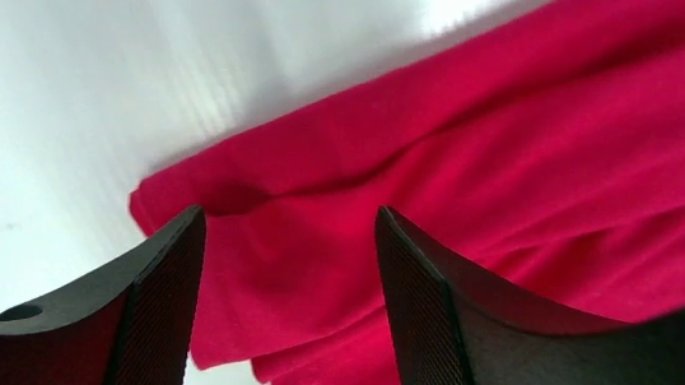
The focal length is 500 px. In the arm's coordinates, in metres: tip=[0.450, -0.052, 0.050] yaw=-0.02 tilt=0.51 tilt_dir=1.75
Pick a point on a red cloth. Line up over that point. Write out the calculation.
Red cloth: pixel (541, 145)
Going straight down, the gripper lands at: (298, 180)
Error right in the image ≈ 0.080 m
Error up in the image ≈ 0.017 m
Image right, in the arm's axes = (cos(yaw), sin(yaw)) = (cos(-0.02), sin(-0.02)) = (1.000, -0.020)
Image up, in the arm's axes = (-sin(yaw), cos(yaw)) = (0.020, 1.000)
Move = error right × image right + error up × image up = 0.080 × (1.000, -0.020) + 0.017 × (0.020, 1.000) = (0.080, 0.015) m
New position = tip + move = (0.450, -0.052) + (0.080, 0.015) = (0.530, -0.037) m
Length of the move = √(0.080² + 0.015²) = 0.081 m
Lined up to begin with (within 0.02 m)? 0.081 ≥ 0.02, so no
